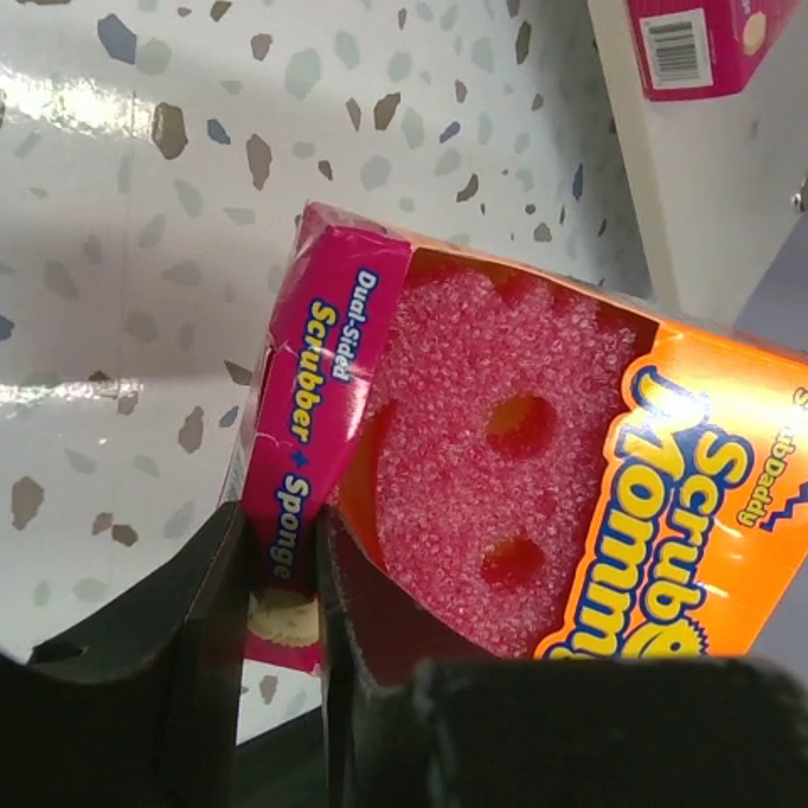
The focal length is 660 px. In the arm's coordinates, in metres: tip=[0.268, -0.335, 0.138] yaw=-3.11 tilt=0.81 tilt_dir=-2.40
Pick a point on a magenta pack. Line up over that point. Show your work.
Magenta pack: at (701, 49)
Where the gripper would land: (72, 378)
Offset right in the picture ≈ 0.249 m
Offset up in the picture ≈ 0.124 m
Picture right, in the arm's axes = (cos(yaw), sin(yaw)) = (cos(-3.11), sin(-3.11)) = (-1.000, -0.032)
Picture up, in the arm's axes = (-sin(yaw), cos(yaw)) = (0.032, -1.000)
Move = offset right · picture right + offset up · picture up = 0.249 · (-1.000, -0.032) + 0.124 · (0.032, -1.000) = (-0.245, -0.132) m
Target = tip + move = (0.268, -0.335) + (-0.245, -0.132) = (0.023, -0.467) m
Distance to move = √((-0.245)² + (-0.132)²) = 0.278 m
Lined up before moving (within 0.02 m)? 0.278 ≥ 0.02, so no
